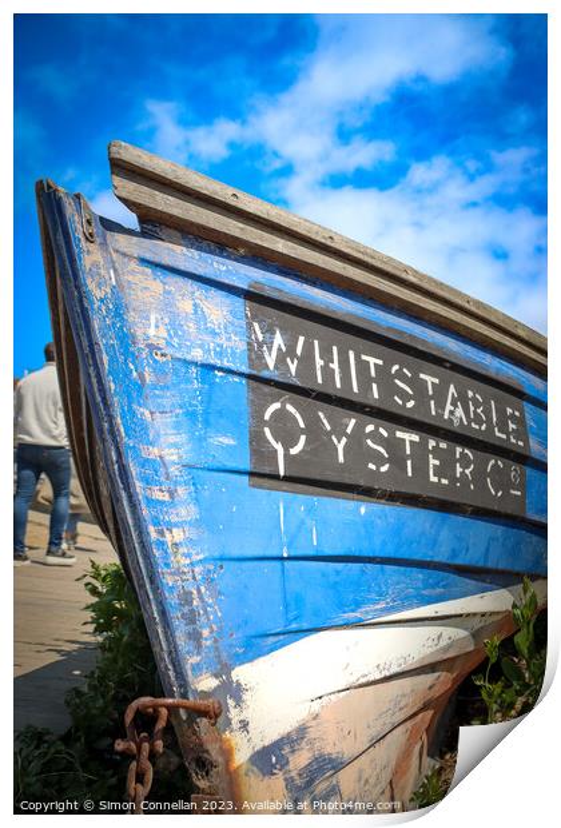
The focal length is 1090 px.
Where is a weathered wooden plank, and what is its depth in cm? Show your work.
Position in the image: (306, 250)
Edge pixels: (110, 158), (542, 350)
Apparent size = √((542 - 110)² + (350 - 158)²) = 473 px
Physical size ≈ 95.9 cm
Distance = focal length · physical size / apparent size = 1090 · 95.9 / 473 = 221.0 cm
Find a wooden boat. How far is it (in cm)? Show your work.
Position in the image: (294, 478)
Edge pixels: (144, 152), (417, 783)
Apparent size = √((417 - 144)² + (783 - 152)²) = 688 px
Physical size ≈ 134.2 cm
Distance = focal length · physical size / apparent size = 1090 · 134.2 / 688 = 212.6 cm
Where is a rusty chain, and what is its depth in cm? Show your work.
Position in the image: (155, 741)
Edge pixels: (127, 795), (180, 699)
Apparent size = √((180 - 127)² + (795 - 699)²) = 110 px
Physical size ≈ 19.4 cm
Distance = focal length · physical size / apparent size = 1090 · 19.4 / 110 = 192.2 cm
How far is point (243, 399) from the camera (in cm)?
209.9
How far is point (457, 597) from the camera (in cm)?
240.5
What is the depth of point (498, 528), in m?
2.54
